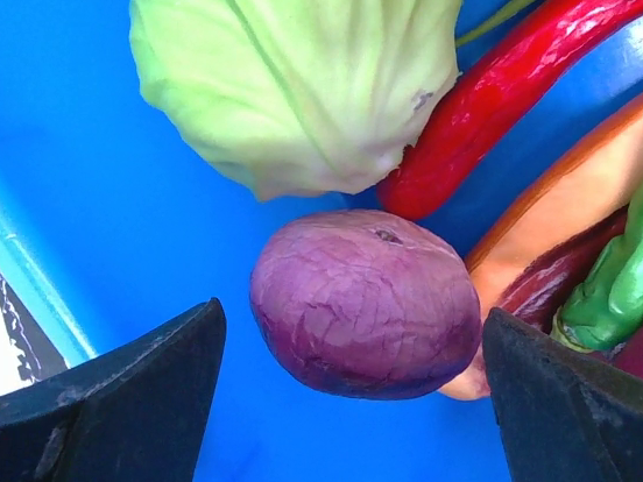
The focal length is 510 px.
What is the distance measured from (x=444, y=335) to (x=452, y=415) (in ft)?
0.303

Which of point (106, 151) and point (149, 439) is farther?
point (106, 151)

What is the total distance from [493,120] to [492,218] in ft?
0.161

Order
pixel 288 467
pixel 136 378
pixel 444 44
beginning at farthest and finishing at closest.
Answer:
pixel 288 467 > pixel 444 44 > pixel 136 378

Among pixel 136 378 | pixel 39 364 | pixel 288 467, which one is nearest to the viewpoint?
pixel 136 378

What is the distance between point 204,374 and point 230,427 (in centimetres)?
2.7

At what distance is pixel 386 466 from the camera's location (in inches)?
7.36

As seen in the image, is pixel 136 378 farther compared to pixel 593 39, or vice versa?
pixel 593 39

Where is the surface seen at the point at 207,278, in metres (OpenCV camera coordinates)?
(-0.036, 0.012, 0.163)

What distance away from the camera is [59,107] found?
14.7 centimetres

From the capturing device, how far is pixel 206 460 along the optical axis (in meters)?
0.142

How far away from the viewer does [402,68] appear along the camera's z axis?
0.422 feet

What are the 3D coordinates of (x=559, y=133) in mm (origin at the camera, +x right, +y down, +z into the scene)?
(85, -38, 173)

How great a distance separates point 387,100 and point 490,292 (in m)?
0.087

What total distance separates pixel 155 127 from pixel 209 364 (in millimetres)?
81

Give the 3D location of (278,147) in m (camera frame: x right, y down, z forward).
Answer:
(-0.011, -0.025, 0.136)

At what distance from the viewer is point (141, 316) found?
0.142 metres

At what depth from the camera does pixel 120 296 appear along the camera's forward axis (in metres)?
0.140

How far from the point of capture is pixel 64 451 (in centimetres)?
7.3

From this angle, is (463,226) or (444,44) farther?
(463,226)

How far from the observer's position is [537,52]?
0.146 meters

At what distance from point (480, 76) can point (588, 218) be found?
5.7 cm

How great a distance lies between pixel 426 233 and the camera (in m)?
0.155
